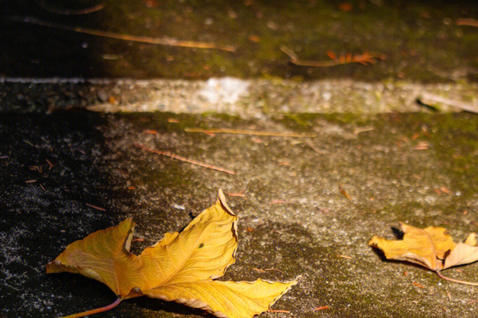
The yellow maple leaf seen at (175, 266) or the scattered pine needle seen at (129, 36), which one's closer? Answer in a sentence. The nearer to the camera, of the scattered pine needle seen at (129, 36) and the yellow maple leaf seen at (175, 266), is the yellow maple leaf.
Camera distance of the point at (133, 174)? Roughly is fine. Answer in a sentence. The range from the camera to the point at (133, 174) is 15in.
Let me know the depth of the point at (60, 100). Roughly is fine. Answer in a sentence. Relative to the camera, the point at (60, 100) sits at a depth of 17in.
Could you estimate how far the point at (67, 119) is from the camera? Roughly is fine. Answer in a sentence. Measured from the camera, the point at (67, 119) is 16in away.
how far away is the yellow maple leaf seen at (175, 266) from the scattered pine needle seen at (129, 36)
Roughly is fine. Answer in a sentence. The segment joining the scattered pine needle seen at (129, 36) and the yellow maple leaf seen at (175, 266) has a length of 8in.
